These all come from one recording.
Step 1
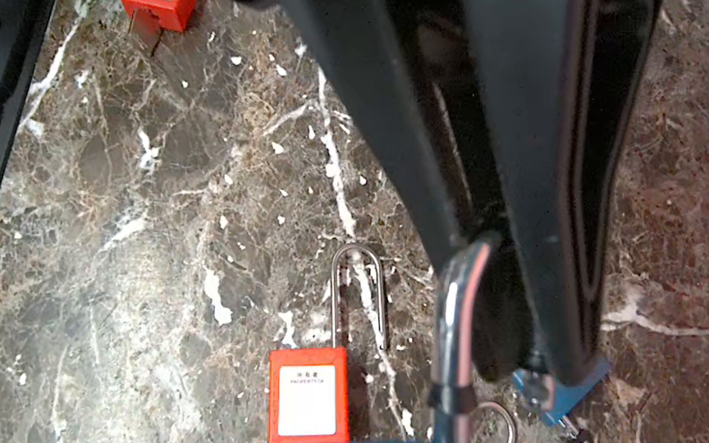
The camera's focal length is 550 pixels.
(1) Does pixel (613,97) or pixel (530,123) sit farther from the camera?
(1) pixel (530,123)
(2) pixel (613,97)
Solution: 2
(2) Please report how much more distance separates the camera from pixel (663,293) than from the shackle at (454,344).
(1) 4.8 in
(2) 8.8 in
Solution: 2
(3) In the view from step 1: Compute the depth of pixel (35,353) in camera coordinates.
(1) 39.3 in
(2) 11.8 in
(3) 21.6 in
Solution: 2
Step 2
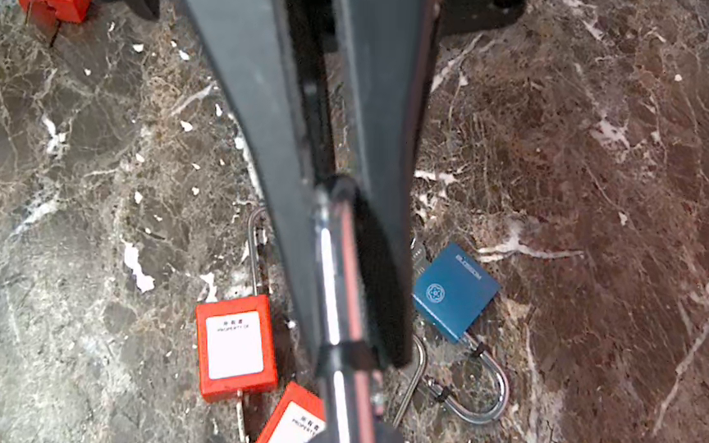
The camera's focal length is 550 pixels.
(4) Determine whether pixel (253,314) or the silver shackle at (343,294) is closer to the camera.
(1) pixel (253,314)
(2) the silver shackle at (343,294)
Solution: 2
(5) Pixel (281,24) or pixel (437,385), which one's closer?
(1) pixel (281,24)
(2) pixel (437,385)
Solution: 1
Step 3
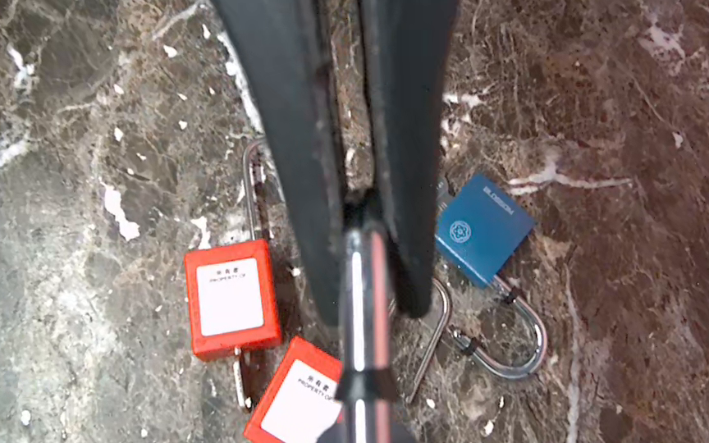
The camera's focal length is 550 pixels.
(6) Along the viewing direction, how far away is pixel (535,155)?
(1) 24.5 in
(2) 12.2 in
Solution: 2
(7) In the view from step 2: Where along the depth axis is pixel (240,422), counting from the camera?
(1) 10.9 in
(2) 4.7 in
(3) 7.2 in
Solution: 1
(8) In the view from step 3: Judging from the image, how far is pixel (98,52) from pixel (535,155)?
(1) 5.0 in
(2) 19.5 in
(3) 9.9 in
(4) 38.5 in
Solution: 3
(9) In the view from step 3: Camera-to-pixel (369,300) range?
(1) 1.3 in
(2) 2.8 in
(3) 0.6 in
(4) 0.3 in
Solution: 2
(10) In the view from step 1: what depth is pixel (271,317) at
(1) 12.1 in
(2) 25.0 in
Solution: 1
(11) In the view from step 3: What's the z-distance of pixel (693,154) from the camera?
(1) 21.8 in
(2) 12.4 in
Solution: 2
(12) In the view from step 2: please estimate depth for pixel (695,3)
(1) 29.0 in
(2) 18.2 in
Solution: 2
